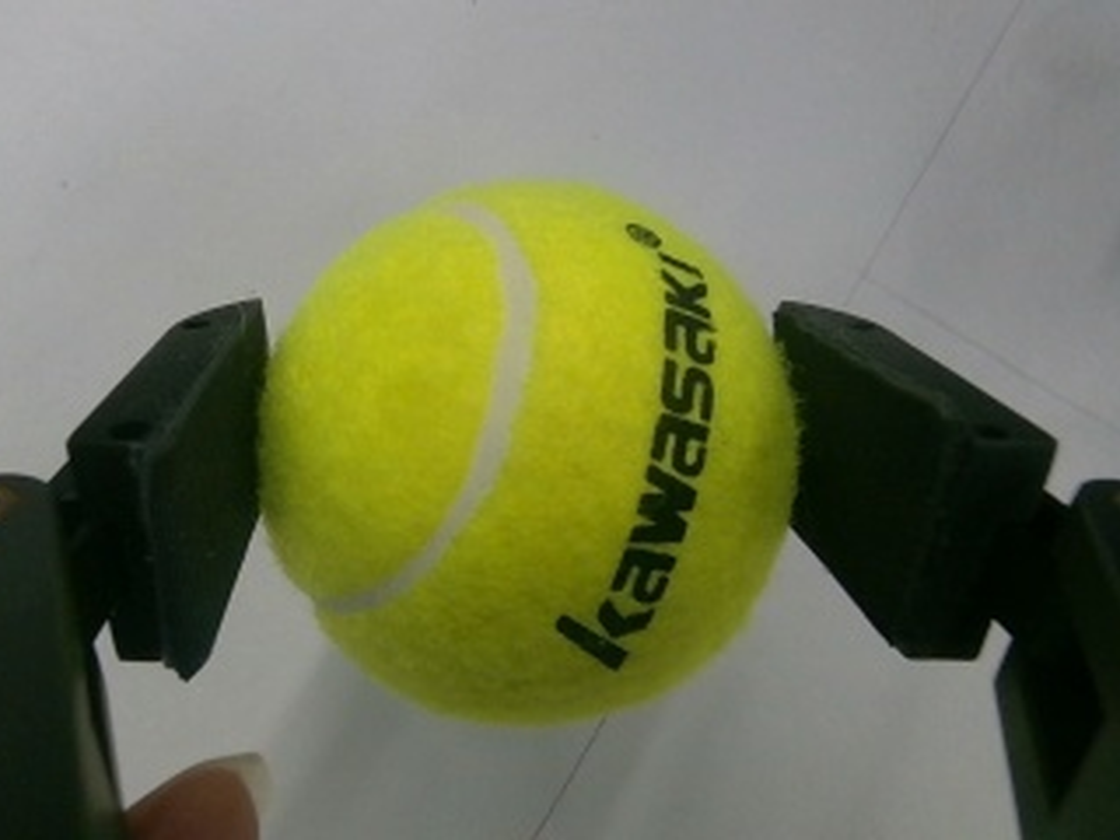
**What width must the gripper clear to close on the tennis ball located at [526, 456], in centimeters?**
about 6.8cm

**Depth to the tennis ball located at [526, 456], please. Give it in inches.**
about 3.2in

